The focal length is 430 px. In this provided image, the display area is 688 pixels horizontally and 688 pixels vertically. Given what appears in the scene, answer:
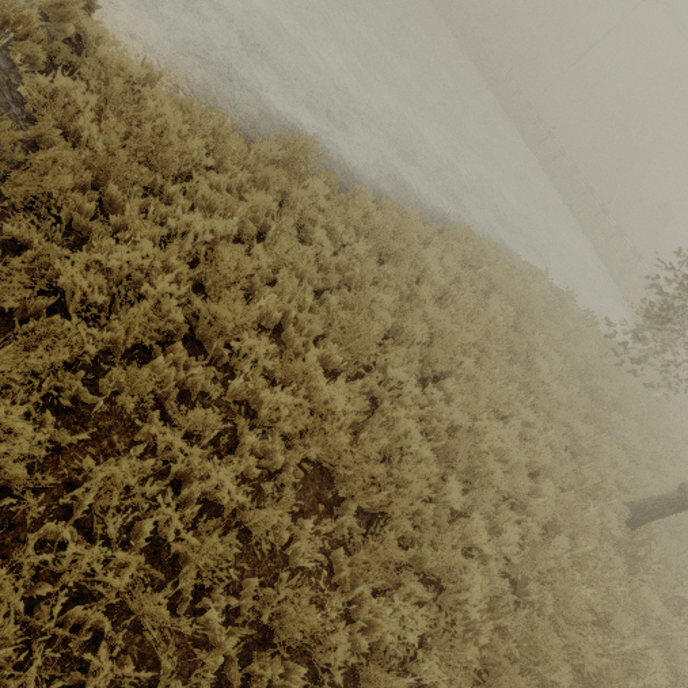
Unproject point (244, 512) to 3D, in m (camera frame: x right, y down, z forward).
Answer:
(-0.94, 1.59, 3.95)

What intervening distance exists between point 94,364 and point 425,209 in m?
9.98

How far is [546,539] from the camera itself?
7101 mm

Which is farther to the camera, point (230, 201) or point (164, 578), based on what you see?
point (230, 201)

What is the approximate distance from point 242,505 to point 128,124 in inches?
195

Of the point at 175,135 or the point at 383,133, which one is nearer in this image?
the point at 175,135

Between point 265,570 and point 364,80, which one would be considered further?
point 364,80

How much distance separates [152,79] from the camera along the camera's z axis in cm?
674

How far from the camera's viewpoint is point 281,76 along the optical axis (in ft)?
35.4

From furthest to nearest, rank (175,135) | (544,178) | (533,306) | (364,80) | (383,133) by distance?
(544,178), (364,80), (383,133), (533,306), (175,135)

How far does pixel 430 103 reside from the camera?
67.8ft

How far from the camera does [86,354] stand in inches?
143

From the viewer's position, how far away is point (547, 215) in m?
24.4

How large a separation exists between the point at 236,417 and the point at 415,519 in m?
2.51

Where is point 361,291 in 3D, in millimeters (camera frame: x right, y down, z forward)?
(254, -835, 7090)

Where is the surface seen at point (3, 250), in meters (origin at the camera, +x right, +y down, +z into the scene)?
(-3.12, -0.85, 3.76)

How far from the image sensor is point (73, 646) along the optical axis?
274 centimetres

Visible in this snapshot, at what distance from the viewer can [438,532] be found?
5652 millimetres

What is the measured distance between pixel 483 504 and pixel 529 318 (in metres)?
5.76

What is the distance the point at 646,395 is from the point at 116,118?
54.4 feet

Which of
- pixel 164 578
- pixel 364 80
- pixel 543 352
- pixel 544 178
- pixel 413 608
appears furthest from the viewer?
pixel 544 178

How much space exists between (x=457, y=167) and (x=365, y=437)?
1455cm

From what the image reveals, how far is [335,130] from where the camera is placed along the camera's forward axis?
11.0 meters
